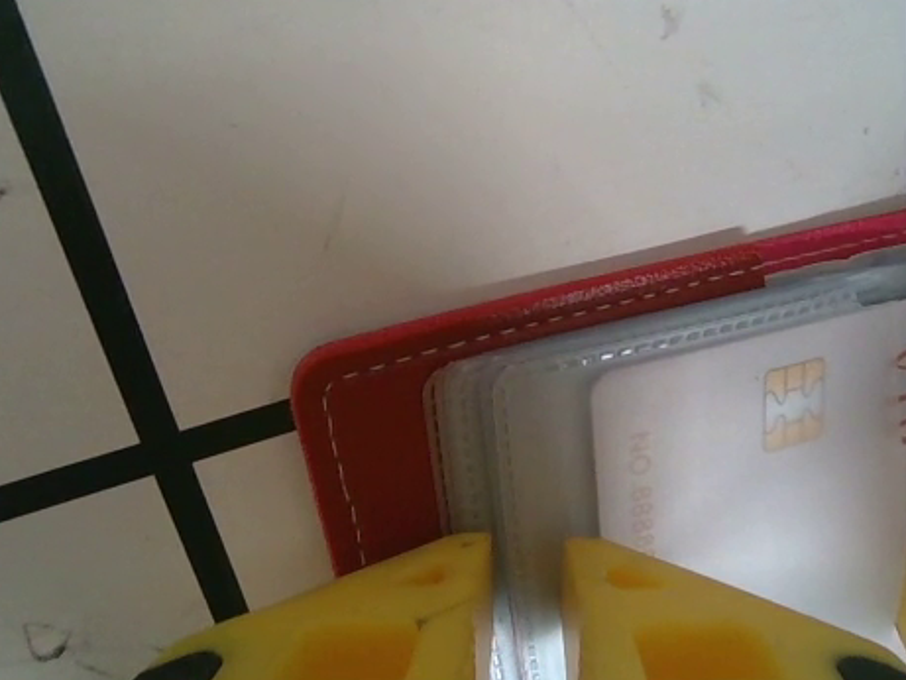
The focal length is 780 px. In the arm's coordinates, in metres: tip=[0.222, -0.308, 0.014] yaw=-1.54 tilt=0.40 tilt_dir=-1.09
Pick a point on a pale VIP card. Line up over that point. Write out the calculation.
Pale VIP card: pixel (777, 462)
Where the gripper would land: (528, 572)
Offset right in the picture ≈ 0.032 m
Offset up in the picture ≈ 0.010 m
Picture right, in the arm's axes = (cos(yaw), sin(yaw)) = (cos(-1.54), sin(-1.54)) = (0.031, -1.000)
Picture up, in the arm's axes = (-sin(yaw), cos(yaw)) = (1.000, 0.031)
Move = offset right * picture right + offset up * picture up = 0.032 * (0.031, -1.000) + 0.010 * (1.000, 0.031) = (0.011, -0.032) m
Target = tip + move = (0.222, -0.308) + (0.011, -0.032) = (0.233, -0.340) m
Distance to move = sqrt(0.011^2 + (-0.032)^2) = 0.034 m
Lined up before the move (within 0.02 m)? 0.034 >= 0.02, so no
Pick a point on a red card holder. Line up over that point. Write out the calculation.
Red card holder: pixel (356, 394)
Where the gripper would land: (528, 572)
Offset right in the picture ≈ -0.018 m
Offset up in the picture ≈ 0.025 m
Picture right, in the arm's axes = (cos(yaw), sin(yaw)) = (cos(-1.54), sin(-1.54)) = (0.031, -1.000)
Picture up, in the arm's axes = (-sin(yaw), cos(yaw)) = (1.000, 0.031)
Move = offset right * picture right + offset up * picture up = -0.018 * (0.031, -1.000) + 0.025 * (1.000, 0.031) = (0.024, 0.019) m
Target = tip + move = (0.222, -0.308) + (0.024, 0.019) = (0.246, -0.289) m
Distance to move = sqrt(0.024^2 + 0.019^2) = 0.031 m
Lined up before the move (within 0.02 m)? 0.031 >= 0.02, so no
